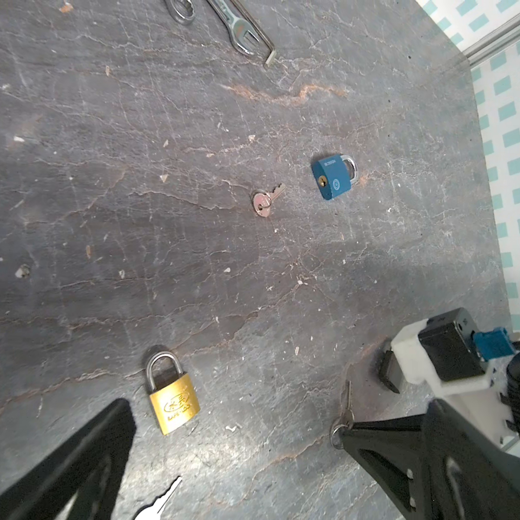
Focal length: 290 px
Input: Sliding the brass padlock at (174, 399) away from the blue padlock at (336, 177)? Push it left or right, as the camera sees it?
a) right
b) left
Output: b)
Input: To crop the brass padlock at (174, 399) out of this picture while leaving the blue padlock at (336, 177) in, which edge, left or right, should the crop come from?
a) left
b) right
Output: a)
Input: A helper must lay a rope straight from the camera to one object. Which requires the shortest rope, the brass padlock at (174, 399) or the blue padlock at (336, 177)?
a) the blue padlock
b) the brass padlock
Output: b)
